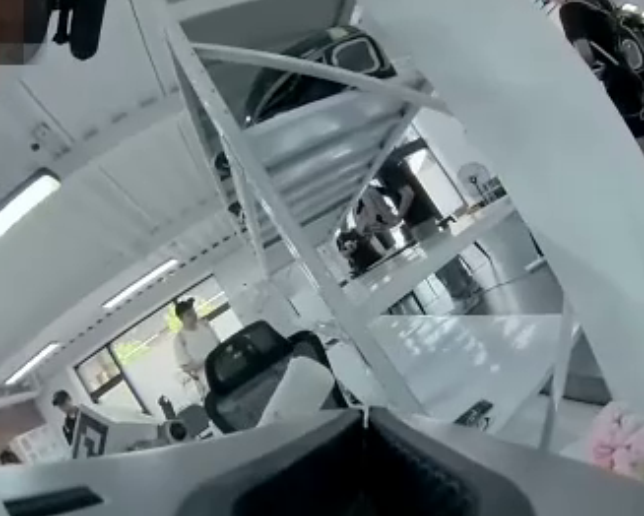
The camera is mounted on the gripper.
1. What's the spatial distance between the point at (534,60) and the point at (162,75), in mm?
Best guess: 2242 millimetres.
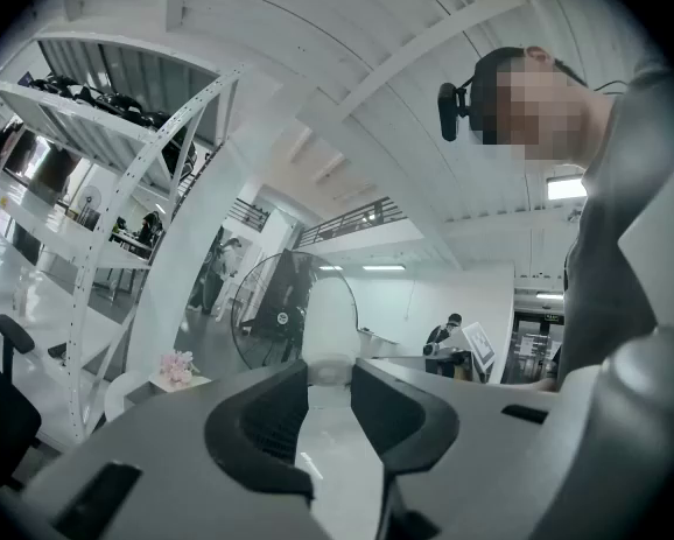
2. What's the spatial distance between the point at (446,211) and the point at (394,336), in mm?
Best guess: 2356 millimetres.
